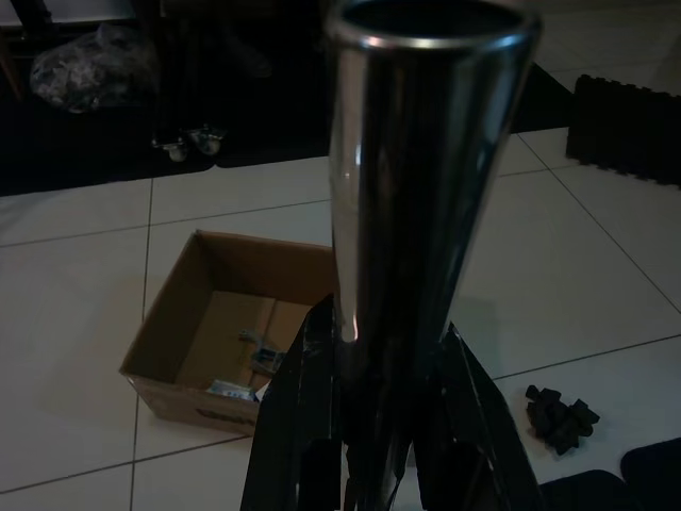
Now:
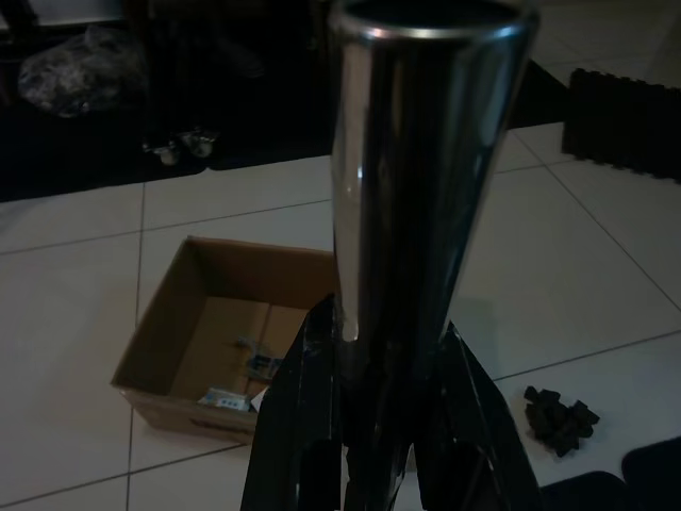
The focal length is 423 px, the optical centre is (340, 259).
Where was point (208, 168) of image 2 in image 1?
[215, 166]
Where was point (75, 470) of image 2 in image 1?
[80, 457]
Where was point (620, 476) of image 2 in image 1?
[619, 475]
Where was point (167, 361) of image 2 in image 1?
[173, 352]
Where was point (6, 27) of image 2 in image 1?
[19, 23]
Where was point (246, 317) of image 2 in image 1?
[251, 312]
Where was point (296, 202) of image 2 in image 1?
[302, 201]
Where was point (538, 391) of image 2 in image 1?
[540, 390]
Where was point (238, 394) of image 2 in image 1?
[243, 386]
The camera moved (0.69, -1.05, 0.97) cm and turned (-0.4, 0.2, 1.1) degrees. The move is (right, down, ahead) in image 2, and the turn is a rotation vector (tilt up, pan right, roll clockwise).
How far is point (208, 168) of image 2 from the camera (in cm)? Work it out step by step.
In image 1: (215, 166)
Lens distortion: small
With the camera's turn undone = (215, 166) rotated by (0.4, -0.2, -1.1) degrees = (211, 165)
Parallax in x = 211 - 208 = 3 px, too small to triangulate
Depth by eye ≈ 102.7 cm
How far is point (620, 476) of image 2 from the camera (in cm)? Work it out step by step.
In image 1: (619, 475)
Lens distortion: small
With the camera's turn undone = (619, 475) rotated by (0.4, -0.2, -1.1) degrees = (620, 465)
Parallax in y = 465 - 476 = -11 px
Pixels from centre = 465 - 259 = 206 px
Depth = (focal length × move down - pixels from centre × move ahead) / parallax = (423 × (-1.05) - 206 × 0.97) / (-11) = (-444.15 - 199.82) / (-11) = -643.97 / (-11) = 58.5 cm
